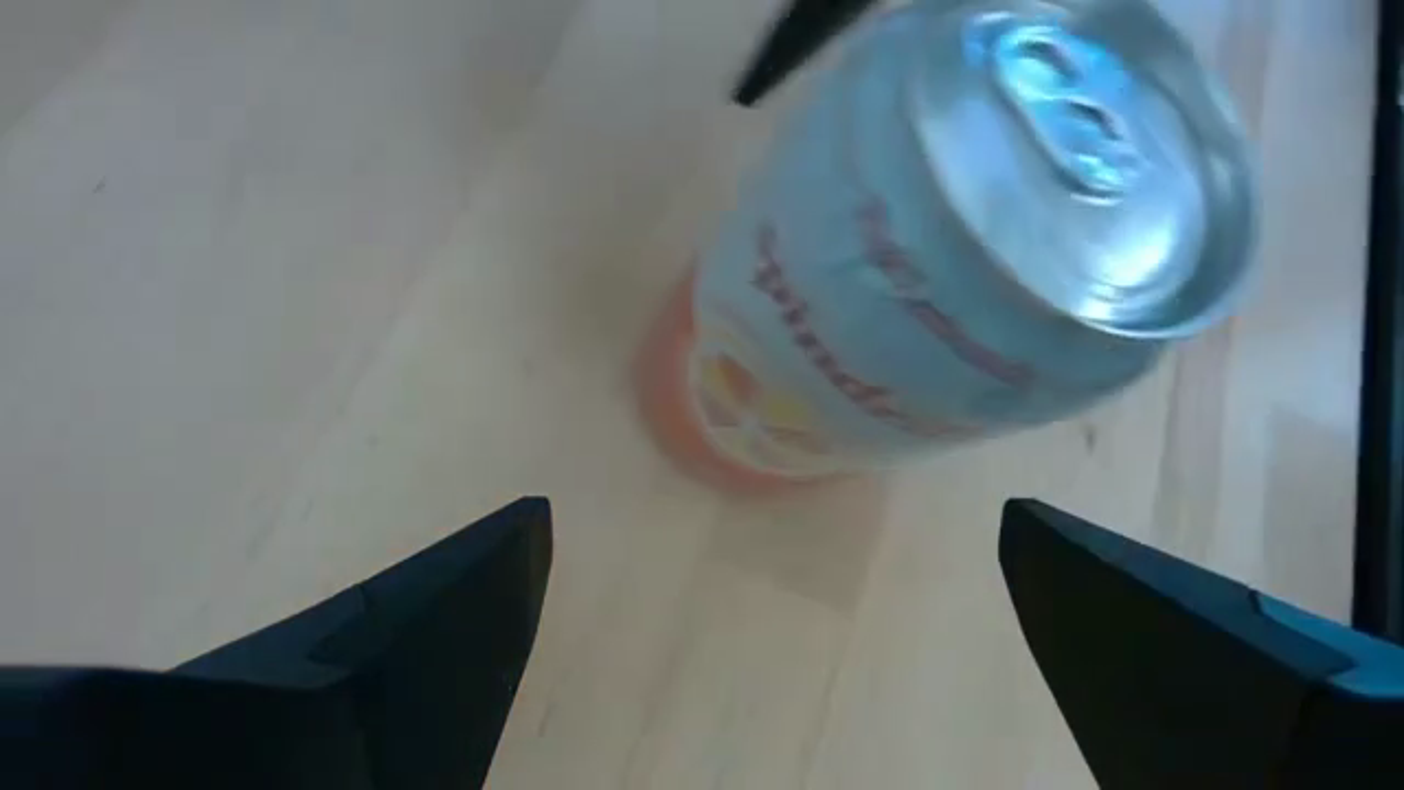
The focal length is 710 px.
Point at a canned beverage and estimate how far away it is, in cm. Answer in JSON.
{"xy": [988, 233], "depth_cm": 8.8}
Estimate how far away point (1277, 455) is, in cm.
25.9
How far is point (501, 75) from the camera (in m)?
0.202
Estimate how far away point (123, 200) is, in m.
0.166
